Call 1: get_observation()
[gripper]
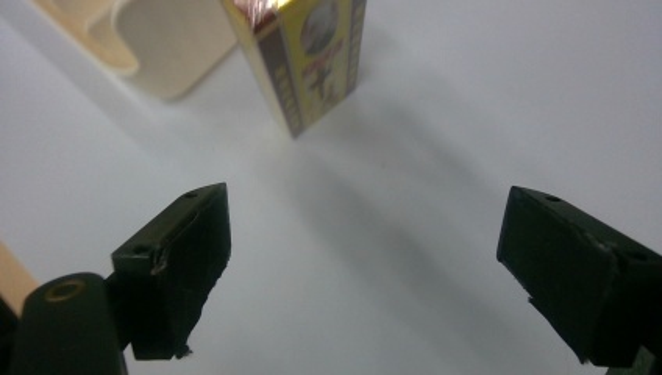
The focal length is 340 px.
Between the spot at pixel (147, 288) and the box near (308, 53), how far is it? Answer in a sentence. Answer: The straight-line distance between the box near (308, 53) and the spot at pixel (147, 288) is 0.127 m.
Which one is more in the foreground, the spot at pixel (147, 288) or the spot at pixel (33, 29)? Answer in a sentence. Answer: Measured from the camera, the closer of the spot at pixel (147, 288) and the spot at pixel (33, 29) is the spot at pixel (147, 288).
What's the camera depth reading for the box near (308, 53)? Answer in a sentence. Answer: The distance between the lens and the box near (308, 53) is 0.158 m.
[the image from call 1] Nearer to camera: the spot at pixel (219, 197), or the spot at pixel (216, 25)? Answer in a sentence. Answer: In the comparison between the spot at pixel (219, 197) and the spot at pixel (216, 25), the closer to the camera is the spot at pixel (219, 197).
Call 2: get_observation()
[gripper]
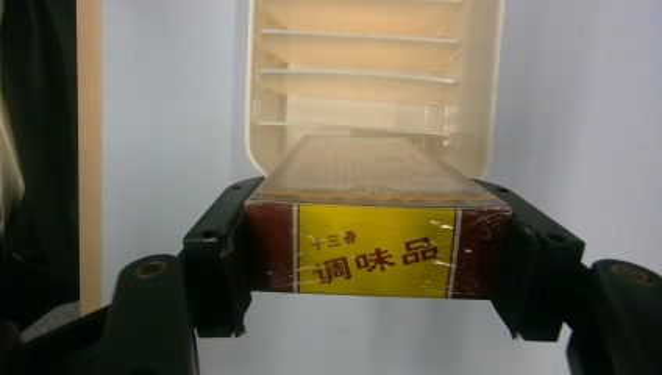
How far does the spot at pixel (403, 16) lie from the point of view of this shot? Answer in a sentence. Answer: The spot at pixel (403, 16) is at a depth of 0.207 m.
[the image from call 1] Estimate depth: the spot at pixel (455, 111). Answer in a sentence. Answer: The depth at the spot at pixel (455, 111) is 0.239 m.
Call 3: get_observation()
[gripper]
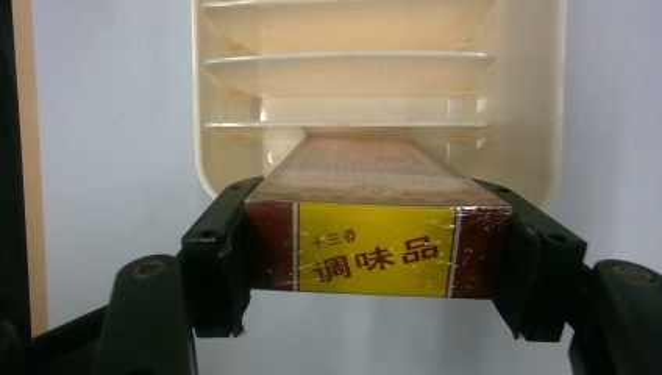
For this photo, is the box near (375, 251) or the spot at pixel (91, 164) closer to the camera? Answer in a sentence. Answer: Depth-wise, of the box near (375, 251) and the spot at pixel (91, 164), the nearer is the box near (375, 251).
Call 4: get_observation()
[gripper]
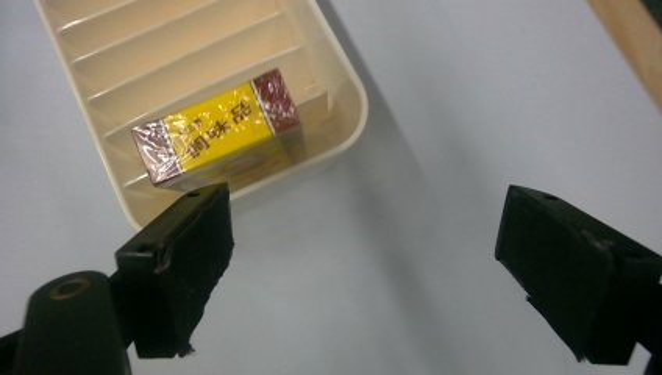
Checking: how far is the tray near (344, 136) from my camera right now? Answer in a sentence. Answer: The camera's distance to the tray near (344, 136) comes out to 0.172 m.
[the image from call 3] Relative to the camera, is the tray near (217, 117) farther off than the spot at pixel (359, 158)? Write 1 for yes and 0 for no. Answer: 1
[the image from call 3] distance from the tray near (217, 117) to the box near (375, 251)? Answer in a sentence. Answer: The distance from the tray near (217, 117) to the box near (375, 251) is 0.125 m.
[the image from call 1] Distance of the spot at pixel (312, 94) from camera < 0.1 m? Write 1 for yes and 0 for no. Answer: 0
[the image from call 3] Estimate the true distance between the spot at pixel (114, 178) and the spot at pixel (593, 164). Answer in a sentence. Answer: A string stretched from the spot at pixel (114, 178) to the spot at pixel (593, 164) would measure 0.296 m.
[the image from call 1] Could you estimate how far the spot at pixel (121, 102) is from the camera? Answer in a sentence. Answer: Relative to the camera, the spot at pixel (121, 102) sits at a depth of 0.246 m.
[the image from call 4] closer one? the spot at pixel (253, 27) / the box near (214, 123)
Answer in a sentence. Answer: Between the box near (214, 123) and the spot at pixel (253, 27), the nearer to the camera turns out to be the box near (214, 123).
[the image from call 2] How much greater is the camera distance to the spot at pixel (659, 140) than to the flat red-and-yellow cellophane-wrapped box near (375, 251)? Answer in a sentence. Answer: From the camera, the spot at pixel (659, 140) is more distant than the flat red-and-yellow cellophane-wrapped box near (375, 251) by 0.191 m.
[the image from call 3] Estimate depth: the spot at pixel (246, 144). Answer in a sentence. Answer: The spot at pixel (246, 144) is at a depth of 0.195 m.
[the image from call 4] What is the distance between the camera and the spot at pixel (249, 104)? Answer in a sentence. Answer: Relative to the camera, the spot at pixel (249, 104) sits at a depth of 0.124 m.
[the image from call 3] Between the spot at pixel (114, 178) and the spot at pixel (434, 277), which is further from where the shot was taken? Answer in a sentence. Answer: Between the spot at pixel (434, 277) and the spot at pixel (114, 178), the greater distance from the camera belongs to the spot at pixel (114, 178).
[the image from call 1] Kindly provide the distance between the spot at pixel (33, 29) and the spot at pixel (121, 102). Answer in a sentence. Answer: A string stretched from the spot at pixel (33, 29) to the spot at pixel (121, 102) would measure 0.098 m.
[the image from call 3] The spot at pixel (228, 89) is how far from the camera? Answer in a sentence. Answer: The spot at pixel (228, 89) has a depth from the camera of 0.178 m.
